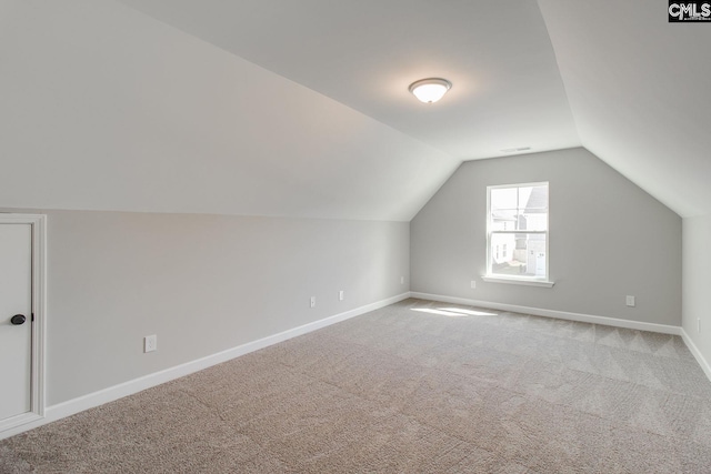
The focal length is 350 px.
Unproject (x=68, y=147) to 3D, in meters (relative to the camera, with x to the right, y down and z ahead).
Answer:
(-1.76, -0.55, 2.12)

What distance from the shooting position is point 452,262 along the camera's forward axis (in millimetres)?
5953

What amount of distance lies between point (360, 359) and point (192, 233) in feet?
6.63

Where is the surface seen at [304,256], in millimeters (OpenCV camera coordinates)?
(-627, 248, 4297)

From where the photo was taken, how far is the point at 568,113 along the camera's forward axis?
11.1ft

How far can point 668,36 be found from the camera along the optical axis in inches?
48.8

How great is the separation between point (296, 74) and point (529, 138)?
10.3 feet

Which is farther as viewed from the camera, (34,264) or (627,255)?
(627,255)

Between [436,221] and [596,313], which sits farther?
[436,221]

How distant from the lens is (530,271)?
5.36 metres

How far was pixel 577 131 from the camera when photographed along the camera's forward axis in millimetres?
4012

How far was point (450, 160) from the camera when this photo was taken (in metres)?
5.38

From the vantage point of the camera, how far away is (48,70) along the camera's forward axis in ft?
5.79

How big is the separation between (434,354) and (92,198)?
3319 mm

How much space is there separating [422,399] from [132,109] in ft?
9.38

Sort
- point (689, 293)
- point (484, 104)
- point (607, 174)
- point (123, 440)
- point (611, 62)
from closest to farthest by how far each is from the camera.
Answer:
1. point (611, 62)
2. point (123, 440)
3. point (484, 104)
4. point (689, 293)
5. point (607, 174)

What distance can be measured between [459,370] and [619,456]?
4.46ft

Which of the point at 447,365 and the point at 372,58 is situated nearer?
the point at 372,58

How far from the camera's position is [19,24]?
1569mm

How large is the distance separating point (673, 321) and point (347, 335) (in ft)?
13.2

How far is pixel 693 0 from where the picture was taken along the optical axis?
1.12 m

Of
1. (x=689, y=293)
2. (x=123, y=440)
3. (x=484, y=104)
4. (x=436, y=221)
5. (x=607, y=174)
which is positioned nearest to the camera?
(x=123, y=440)

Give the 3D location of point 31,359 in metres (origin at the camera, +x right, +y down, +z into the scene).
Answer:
(-2.15, 0.81, 2.30)
